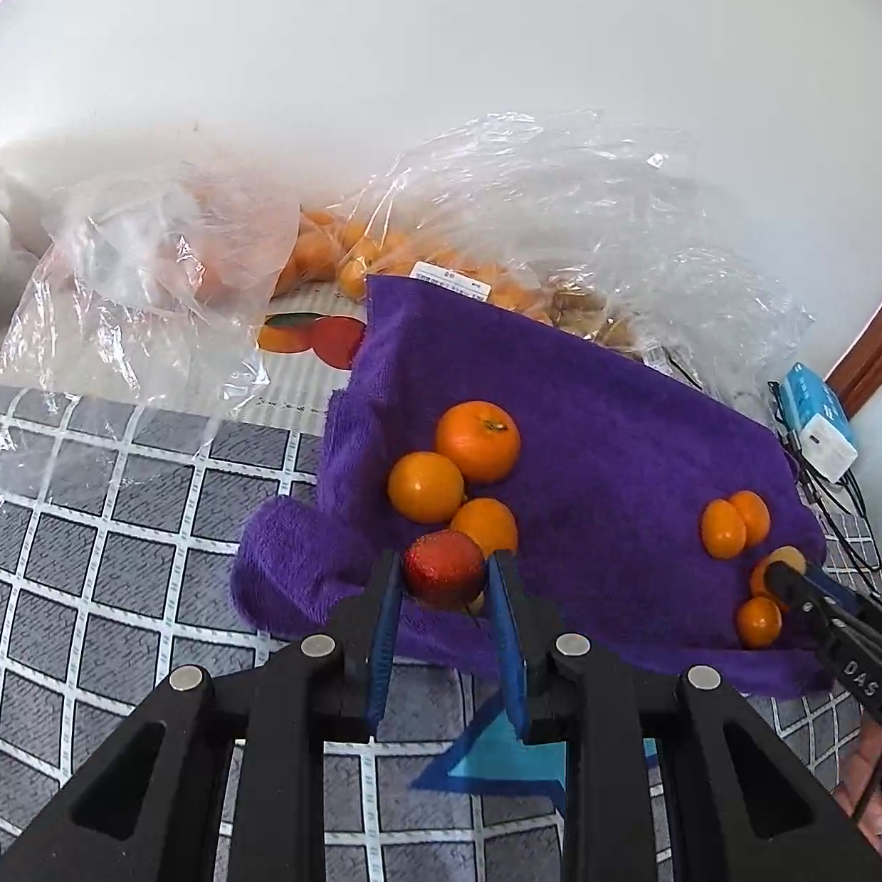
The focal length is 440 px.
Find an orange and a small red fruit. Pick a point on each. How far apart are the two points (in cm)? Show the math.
Orange: at (423, 485), depth ≈ 18.4 cm
Small red fruit: at (443, 565), depth ≈ 11.3 cm
Difference across the image ≈ 1.8 cm
Depth difference = 18.4 - 11.3 = 7.1 cm
Total distance = √(difference across the image² + depth difference²) = √(1.8² + 7.1²) = 7.3 cm
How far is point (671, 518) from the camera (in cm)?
25.0
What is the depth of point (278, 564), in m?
0.14
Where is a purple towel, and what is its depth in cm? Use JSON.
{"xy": [626, 453], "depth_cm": 27.4}
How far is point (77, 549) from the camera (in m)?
0.14
